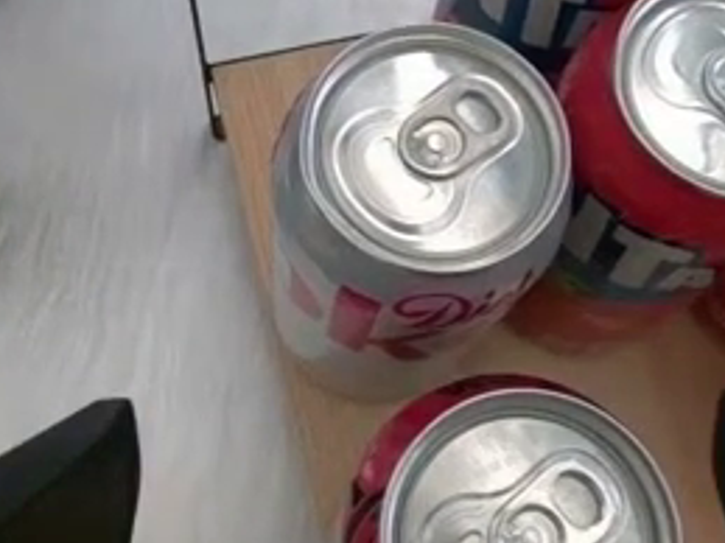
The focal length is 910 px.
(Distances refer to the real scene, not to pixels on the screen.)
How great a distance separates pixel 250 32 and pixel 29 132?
0.099 meters

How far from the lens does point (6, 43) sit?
1.207ft

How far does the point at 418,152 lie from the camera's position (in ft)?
0.593

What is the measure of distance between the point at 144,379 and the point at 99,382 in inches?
0.64

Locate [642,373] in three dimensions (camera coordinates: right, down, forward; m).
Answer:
(0.090, 0.033, 0.296)

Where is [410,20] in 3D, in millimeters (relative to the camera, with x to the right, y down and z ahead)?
(20, -106, 387)

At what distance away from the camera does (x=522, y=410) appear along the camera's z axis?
0.553 feet

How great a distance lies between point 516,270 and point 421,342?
3.4 cm

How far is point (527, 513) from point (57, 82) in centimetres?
28.1

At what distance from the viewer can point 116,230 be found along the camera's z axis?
0.346m

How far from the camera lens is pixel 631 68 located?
193mm

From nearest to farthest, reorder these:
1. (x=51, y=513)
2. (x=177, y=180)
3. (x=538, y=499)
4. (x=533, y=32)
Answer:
(x=51, y=513)
(x=538, y=499)
(x=533, y=32)
(x=177, y=180)

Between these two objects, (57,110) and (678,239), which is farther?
(57,110)

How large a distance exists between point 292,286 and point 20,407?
0.515 ft

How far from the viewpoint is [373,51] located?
0.617ft

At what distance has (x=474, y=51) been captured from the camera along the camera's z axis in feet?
0.619

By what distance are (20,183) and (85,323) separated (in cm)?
6.3

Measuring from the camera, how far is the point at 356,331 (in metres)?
0.204

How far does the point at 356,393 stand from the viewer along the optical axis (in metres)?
0.272

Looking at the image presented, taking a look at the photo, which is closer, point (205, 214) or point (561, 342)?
point (561, 342)

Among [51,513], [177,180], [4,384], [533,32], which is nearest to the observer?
[51,513]

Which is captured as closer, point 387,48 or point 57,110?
point 387,48

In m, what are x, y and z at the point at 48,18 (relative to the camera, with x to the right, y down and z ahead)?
(-0.130, -0.105, 0.373)
